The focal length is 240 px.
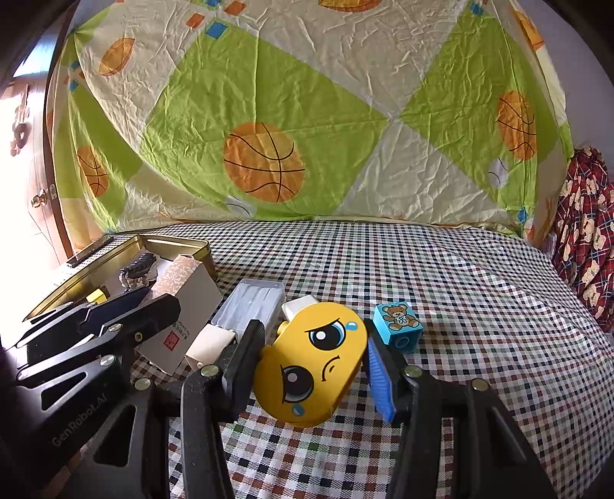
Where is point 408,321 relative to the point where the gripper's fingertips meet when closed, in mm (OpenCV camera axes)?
(82, 12, 54)

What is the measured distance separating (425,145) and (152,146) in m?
0.560

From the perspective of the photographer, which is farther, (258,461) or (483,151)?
(483,151)

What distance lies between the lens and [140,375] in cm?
15.9

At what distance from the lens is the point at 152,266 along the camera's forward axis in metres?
0.273

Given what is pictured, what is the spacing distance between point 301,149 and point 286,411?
402mm

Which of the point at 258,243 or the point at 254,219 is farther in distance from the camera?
the point at 254,219

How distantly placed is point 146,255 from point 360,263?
1.013ft

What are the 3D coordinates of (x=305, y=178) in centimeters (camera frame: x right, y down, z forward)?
(-0.8, -15.7, 41.2)

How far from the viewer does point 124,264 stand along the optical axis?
322 mm

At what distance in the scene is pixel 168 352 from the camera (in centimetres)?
12.6

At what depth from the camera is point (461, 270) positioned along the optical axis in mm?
303

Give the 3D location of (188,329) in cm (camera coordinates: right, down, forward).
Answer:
(-8.3, 4.4, 14.2)

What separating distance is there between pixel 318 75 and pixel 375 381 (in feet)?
1.443

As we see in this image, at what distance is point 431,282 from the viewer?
0.281 metres

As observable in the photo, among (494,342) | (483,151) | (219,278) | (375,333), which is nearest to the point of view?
(375,333)

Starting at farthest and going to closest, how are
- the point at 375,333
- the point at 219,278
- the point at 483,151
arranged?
the point at 483,151, the point at 219,278, the point at 375,333

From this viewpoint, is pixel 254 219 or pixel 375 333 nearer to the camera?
pixel 375 333

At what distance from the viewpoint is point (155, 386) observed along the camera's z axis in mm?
63

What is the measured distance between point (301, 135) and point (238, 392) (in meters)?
0.405

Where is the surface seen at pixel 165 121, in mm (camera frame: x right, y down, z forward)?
(-299, -298, 355)

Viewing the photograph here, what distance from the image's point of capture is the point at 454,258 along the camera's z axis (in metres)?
0.324

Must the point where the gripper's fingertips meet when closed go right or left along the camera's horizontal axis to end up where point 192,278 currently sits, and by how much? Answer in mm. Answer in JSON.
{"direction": "left", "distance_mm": 80}

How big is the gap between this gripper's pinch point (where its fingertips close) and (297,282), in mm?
168

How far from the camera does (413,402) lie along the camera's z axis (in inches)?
2.35

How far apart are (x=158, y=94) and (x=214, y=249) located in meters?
0.372

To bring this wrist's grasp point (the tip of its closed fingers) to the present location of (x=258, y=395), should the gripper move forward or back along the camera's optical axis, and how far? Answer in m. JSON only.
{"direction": "back", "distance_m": 0.042}
